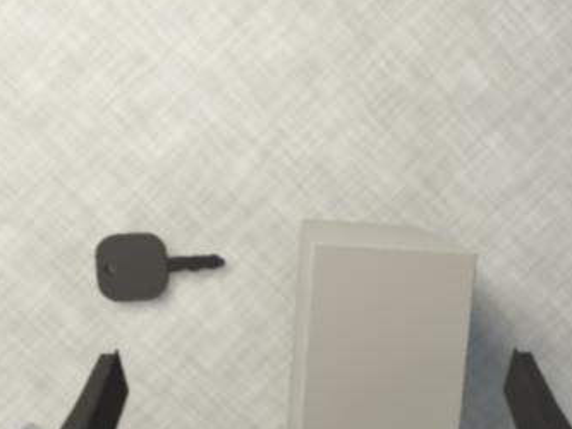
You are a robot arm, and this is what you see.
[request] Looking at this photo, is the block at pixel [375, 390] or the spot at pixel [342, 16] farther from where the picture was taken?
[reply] The spot at pixel [342, 16], I'd say.
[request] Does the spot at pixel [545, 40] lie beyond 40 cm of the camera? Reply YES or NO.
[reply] NO
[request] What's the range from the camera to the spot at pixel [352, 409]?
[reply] It's 15.5 cm away.
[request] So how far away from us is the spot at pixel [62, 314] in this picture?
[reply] I'd say 22.3 cm.
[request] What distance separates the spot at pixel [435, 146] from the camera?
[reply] I'd estimate 22.0 cm.
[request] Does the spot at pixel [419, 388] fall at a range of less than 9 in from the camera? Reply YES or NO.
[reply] YES
